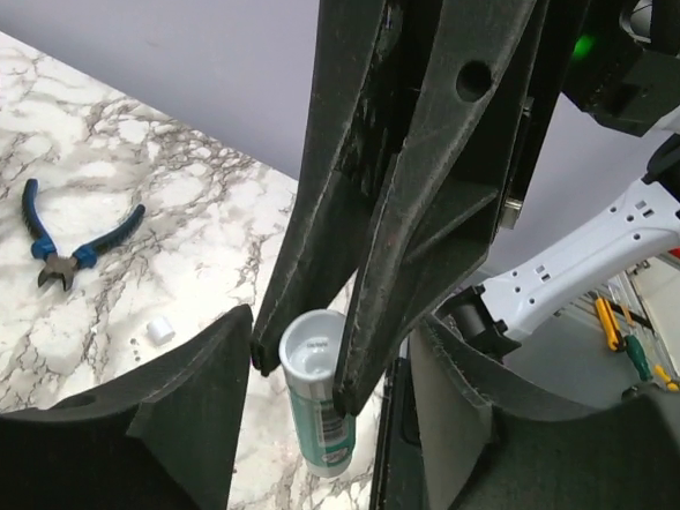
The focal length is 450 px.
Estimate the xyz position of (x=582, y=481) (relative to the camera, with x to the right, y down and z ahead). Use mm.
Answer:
(24, 23, 44)

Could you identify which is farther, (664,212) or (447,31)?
(664,212)

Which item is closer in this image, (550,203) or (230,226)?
(230,226)

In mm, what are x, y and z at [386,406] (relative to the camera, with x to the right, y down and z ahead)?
(54, 177, 523)

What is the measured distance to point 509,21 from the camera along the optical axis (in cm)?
9.8

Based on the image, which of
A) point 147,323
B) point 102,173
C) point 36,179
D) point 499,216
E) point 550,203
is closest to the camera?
point 499,216

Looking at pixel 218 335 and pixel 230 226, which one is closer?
pixel 218 335

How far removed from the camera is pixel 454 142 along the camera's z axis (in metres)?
0.103

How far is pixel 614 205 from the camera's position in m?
0.423

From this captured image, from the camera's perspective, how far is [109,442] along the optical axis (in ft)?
0.199

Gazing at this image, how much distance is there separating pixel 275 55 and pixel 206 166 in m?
0.188

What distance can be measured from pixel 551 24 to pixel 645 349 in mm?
932

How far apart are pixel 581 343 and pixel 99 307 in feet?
2.452

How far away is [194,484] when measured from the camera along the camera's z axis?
0.302ft

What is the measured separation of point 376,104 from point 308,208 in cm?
3.5

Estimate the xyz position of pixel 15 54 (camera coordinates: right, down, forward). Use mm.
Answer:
(-455, -281, 643)

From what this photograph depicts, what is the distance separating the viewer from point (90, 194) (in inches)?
21.25

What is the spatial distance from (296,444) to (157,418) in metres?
0.406

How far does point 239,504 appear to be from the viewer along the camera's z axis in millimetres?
391

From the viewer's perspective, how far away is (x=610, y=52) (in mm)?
189

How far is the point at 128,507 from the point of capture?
0.067m

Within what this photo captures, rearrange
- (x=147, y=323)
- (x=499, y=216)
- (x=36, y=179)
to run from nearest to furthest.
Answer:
(x=499, y=216)
(x=147, y=323)
(x=36, y=179)

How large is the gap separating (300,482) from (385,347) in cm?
37.3
